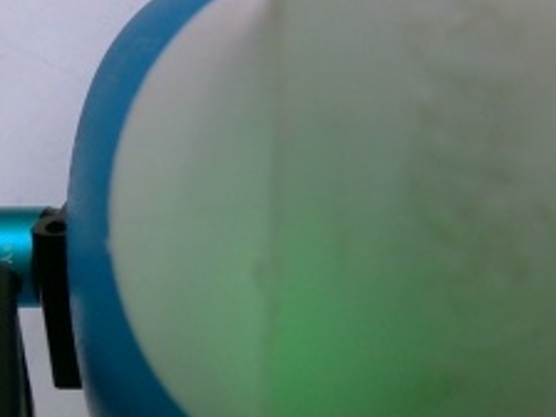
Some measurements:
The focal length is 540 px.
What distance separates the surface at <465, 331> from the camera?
70 mm or so.
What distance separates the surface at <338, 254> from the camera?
70 mm or so.
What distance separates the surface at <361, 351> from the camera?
70 mm or so.
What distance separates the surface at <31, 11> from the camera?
281 mm or so.
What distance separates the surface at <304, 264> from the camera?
71 mm or so.
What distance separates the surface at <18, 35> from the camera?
278 mm or so.
